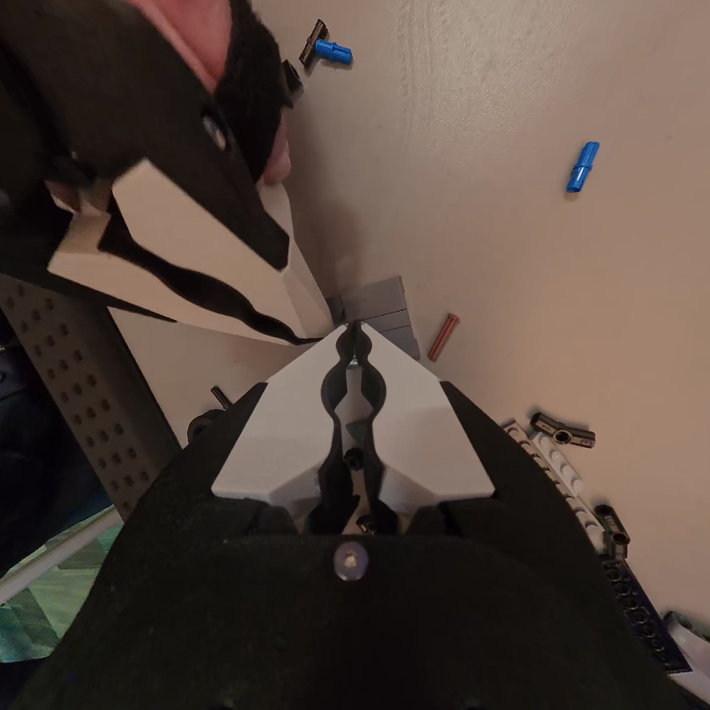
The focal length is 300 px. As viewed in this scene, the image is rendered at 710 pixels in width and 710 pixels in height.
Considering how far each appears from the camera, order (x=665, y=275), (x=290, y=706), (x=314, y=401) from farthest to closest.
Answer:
(x=665, y=275) → (x=314, y=401) → (x=290, y=706)

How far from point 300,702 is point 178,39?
12.5 centimetres

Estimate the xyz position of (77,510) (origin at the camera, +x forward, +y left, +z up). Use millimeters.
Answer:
(355, 330, -185)

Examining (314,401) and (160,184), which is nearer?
(160,184)

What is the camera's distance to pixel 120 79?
4.9 centimetres

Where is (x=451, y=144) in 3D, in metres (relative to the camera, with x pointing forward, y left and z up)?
(0.125, -0.040, 0.089)

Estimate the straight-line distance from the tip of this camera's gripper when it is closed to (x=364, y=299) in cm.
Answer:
1.5

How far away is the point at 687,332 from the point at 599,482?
2.88 inches

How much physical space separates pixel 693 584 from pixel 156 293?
0.255 metres

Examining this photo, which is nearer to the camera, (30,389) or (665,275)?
(665,275)

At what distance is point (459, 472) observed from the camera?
6.8cm

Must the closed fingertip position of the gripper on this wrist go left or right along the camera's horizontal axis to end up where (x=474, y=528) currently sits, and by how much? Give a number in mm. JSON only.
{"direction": "right", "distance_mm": 23}

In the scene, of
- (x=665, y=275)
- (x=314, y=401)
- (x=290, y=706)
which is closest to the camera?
(x=290, y=706)

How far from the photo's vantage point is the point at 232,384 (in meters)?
0.206

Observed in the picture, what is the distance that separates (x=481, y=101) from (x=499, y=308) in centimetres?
8.2

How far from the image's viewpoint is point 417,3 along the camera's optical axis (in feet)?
0.383

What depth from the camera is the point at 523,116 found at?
114mm

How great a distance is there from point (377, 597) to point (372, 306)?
0.416 ft

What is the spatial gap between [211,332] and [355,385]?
107mm

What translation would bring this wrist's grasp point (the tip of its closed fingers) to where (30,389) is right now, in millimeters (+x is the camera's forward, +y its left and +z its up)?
(106, 282, -45)

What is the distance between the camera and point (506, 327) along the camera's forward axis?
0.445 feet

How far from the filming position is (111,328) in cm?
23.1

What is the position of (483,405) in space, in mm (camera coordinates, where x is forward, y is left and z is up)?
(148, -64, -25)

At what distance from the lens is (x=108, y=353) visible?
0.228 meters

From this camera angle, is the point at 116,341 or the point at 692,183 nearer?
the point at 692,183

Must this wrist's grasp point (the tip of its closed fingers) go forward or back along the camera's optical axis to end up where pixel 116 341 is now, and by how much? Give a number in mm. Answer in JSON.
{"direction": "forward", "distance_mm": 79}

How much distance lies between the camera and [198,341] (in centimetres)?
20.7
